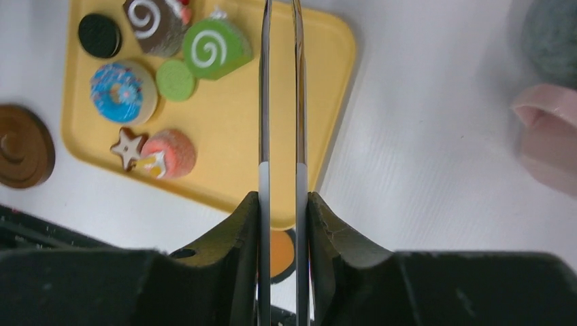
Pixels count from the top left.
<question>Turned upside down by a half turn, would the image show the pink sweet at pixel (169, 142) in its right half?</question>
<answer>yes</answer>
<question>On which side should I place a label so it stays clear of the pink sweet, left or right?</question>
<answer>right</answer>
